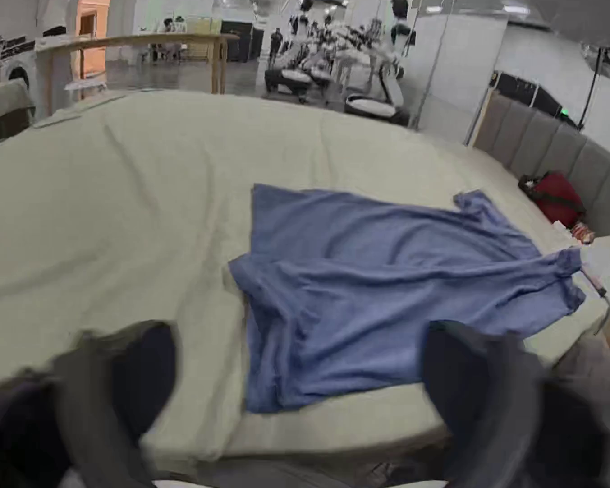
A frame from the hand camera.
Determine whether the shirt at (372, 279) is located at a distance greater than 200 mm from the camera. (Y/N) Y.
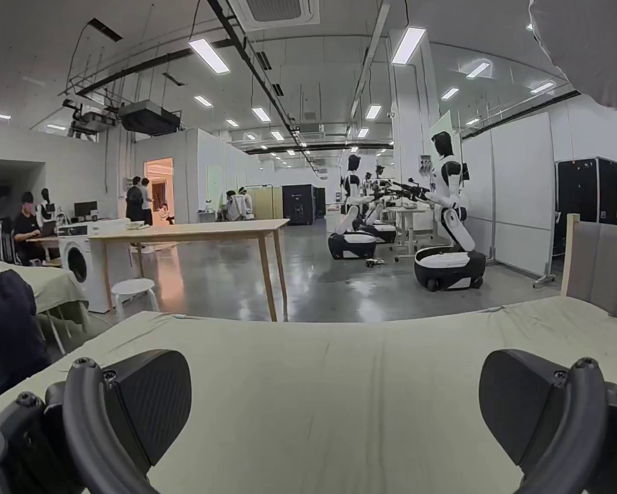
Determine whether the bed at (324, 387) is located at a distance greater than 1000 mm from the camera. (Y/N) N.
